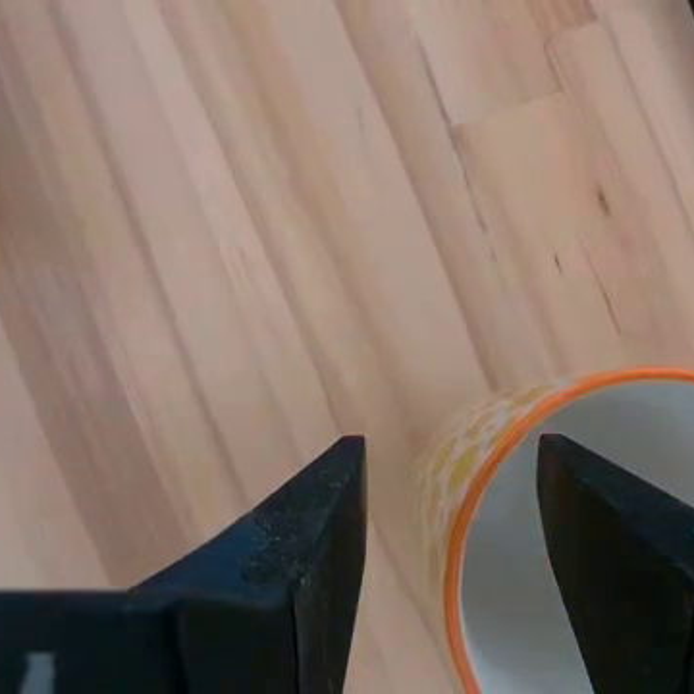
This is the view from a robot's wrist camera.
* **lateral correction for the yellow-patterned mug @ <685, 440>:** Right.
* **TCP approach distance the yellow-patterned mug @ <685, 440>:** 3 centimetres.
